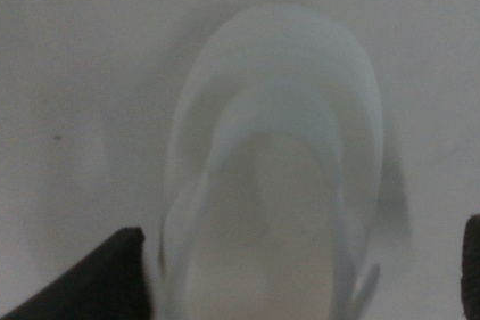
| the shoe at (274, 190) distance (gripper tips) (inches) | 0.9 |
